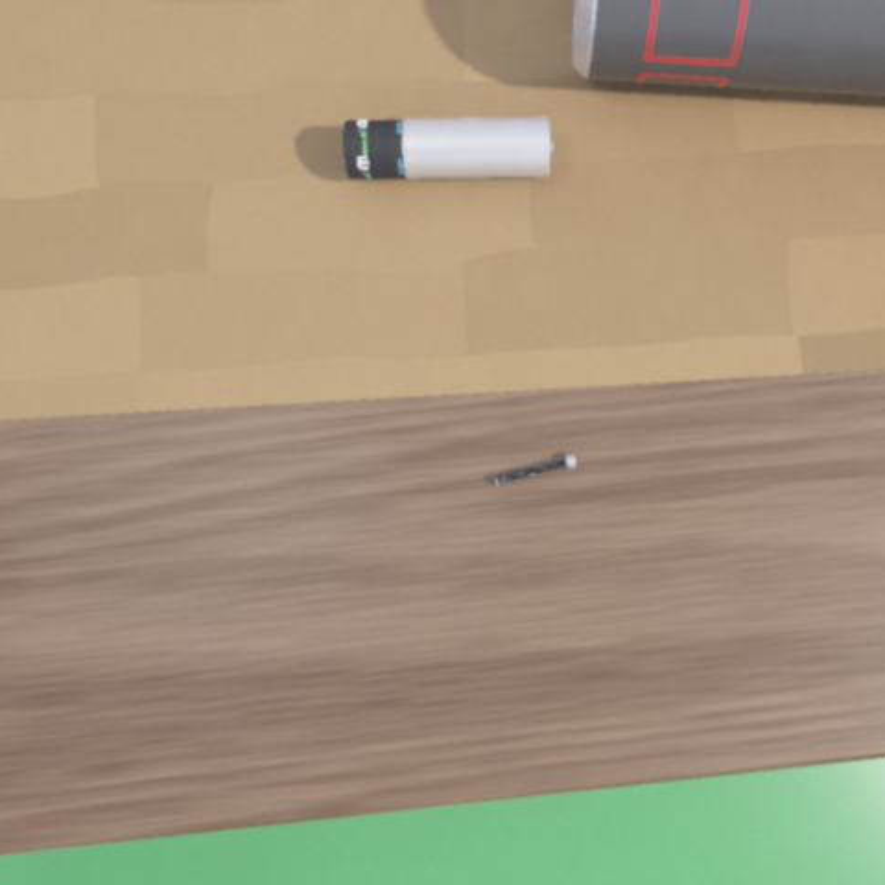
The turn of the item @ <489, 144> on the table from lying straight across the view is 0°.
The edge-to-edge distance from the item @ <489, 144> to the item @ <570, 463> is 9.0 centimeters.
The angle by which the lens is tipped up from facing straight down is 10°.
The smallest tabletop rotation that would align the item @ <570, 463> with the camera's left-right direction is 15°.
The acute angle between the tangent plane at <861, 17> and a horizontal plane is 44°.
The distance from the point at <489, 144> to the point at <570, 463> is 10.3 centimeters.
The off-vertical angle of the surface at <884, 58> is 21°.
